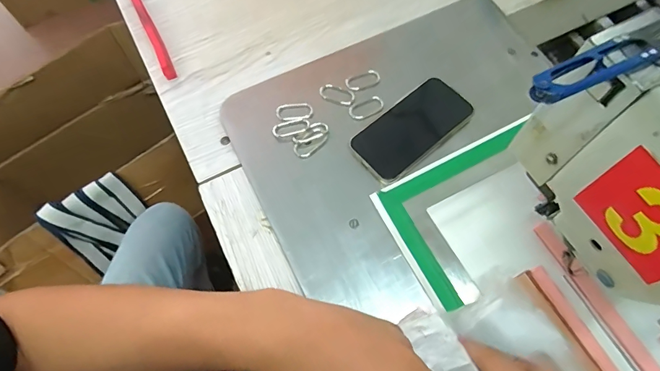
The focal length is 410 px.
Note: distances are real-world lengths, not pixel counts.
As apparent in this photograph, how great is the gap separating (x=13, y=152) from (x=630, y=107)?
1257mm

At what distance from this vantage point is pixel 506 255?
16.48 inches

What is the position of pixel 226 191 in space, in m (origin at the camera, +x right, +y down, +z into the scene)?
(-0.118, 0.007, 0.467)

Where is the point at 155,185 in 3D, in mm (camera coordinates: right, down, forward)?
(-367, 1, 860)

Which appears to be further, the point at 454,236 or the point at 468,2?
the point at 468,2

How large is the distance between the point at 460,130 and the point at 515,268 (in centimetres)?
16.7

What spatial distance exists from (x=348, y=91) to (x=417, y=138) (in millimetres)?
107

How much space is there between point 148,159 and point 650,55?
81.3 cm

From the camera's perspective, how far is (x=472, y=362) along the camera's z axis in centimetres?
32.1

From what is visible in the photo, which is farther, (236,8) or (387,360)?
(236,8)

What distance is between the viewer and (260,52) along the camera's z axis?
551 millimetres

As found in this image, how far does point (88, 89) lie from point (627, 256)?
1.169m

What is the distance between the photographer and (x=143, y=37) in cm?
57.2

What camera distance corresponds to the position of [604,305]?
1.297ft

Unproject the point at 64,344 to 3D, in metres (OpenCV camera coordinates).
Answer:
(-0.197, 0.118, 0.303)

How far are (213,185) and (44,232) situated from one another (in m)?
0.506

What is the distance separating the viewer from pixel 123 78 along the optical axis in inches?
42.99

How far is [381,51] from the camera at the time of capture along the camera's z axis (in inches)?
21.16

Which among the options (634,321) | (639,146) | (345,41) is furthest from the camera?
(345,41)

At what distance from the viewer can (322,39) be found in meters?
0.556

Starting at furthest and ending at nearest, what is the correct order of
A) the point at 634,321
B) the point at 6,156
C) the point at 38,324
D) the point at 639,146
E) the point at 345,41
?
the point at 6,156 > the point at 345,41 > the point at 634,321 > the point at 38,324 > the point at 639,146

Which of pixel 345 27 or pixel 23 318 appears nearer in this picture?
pixel 23 318

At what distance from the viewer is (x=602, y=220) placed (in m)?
0.270
